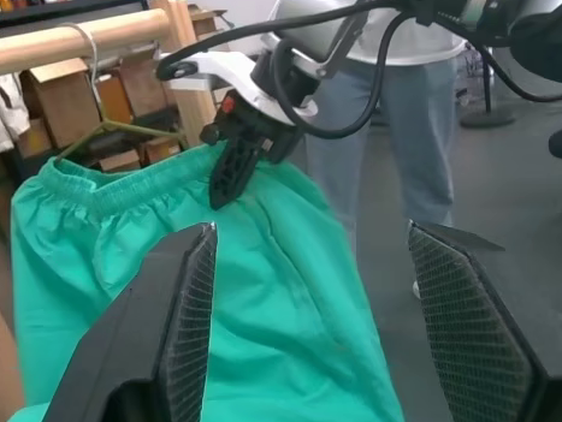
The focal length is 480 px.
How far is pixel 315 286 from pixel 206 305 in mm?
285

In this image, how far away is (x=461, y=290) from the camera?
8.1cm

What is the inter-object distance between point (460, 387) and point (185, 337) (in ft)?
0.159

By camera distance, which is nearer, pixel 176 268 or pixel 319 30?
pixel 176 268

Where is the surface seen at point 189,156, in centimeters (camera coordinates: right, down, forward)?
(-7.5, -4.5, 39.2)

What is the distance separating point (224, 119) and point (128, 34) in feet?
0.596

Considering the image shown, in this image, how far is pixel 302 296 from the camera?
1.227 ft

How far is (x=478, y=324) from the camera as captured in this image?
0.247 ft

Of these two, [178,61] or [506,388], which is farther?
[178,61]

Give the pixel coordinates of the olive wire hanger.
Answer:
(112, 126)

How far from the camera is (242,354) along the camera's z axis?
0.353 meters

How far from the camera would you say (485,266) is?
77 millimetres

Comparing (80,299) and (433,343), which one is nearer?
(433,343)

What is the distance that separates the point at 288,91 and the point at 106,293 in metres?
0.209

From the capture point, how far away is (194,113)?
473mm

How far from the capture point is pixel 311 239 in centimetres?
38.2

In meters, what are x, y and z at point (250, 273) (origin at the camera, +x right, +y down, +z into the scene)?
(-0.023, 0.048, 0.369)

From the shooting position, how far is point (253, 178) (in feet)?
1.263
